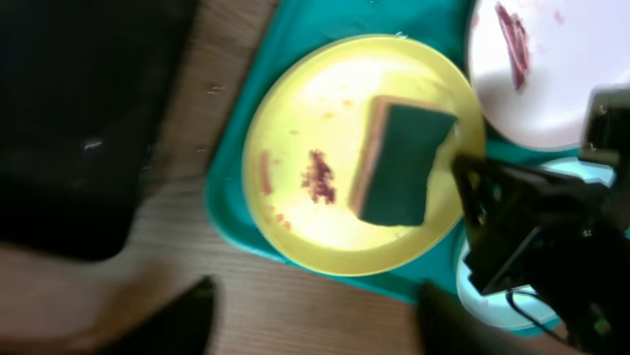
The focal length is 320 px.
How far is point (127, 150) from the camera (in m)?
0.217
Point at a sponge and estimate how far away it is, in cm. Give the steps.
Position in the image: (409, 124)
Edges: (361, 154), (430, 171)
Apparent size = √((430 - 361)² + (171 - 154)²) = 71 px
Actual size ≈ 5.2 cm
Distance = focal length · actual size / apparent size = 320 · 5.2 / 71 = 23.4 cm
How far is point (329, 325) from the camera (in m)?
0.313
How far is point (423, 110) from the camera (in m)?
0.218
